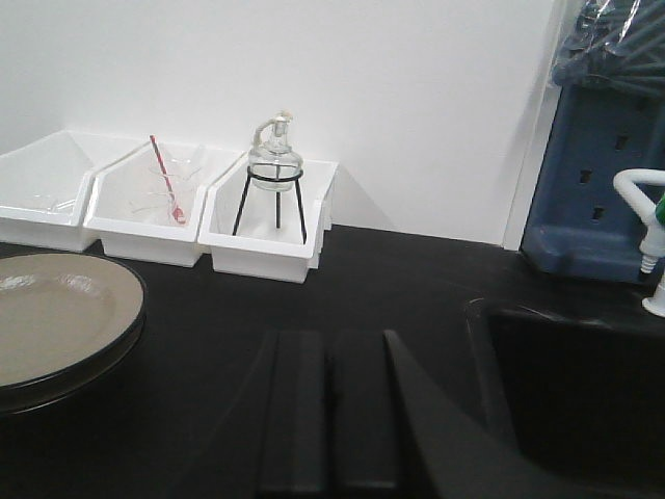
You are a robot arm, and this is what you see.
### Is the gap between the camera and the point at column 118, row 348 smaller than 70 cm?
yes

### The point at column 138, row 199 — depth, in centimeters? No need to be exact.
79 cm

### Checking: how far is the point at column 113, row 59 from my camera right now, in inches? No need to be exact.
33 in

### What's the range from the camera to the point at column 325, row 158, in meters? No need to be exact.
0.86 m

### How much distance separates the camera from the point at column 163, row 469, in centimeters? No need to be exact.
43 cm

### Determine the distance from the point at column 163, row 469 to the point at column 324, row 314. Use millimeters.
273 mm

